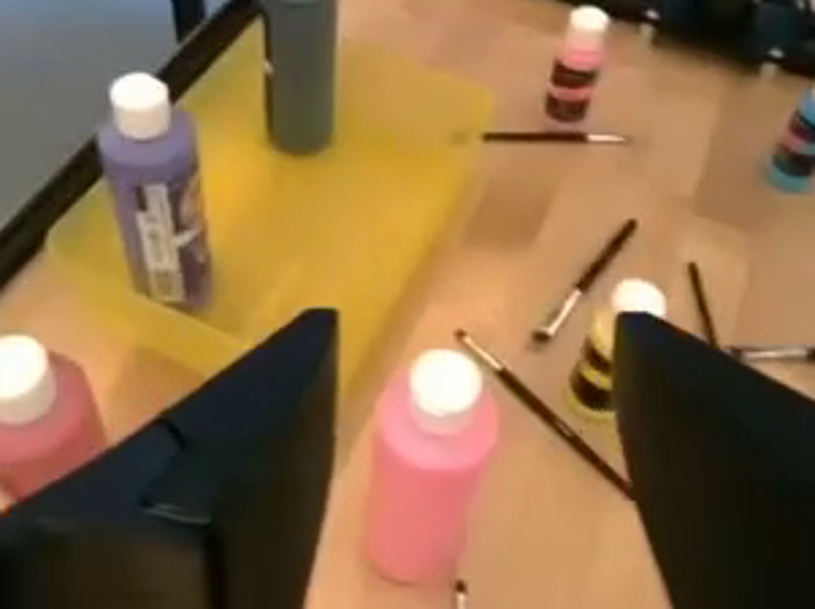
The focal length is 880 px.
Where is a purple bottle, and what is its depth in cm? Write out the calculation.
Position in the image: (150, 193)
Opposite edges: (113, 196), (202, 187)
Apparent size = sqrt((202 - 113)**2 + (196 - 187)**2) = 89 px
Physical size ~ 4.6 cm
Distance from the camera = focal length * physical size / apparent size = 880 * 4.6 / 89 = 45.5 cm
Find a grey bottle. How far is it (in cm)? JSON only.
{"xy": [299, 41], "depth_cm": 56.3}
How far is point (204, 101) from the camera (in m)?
0.65
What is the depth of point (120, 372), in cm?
50.9
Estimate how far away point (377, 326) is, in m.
0.54
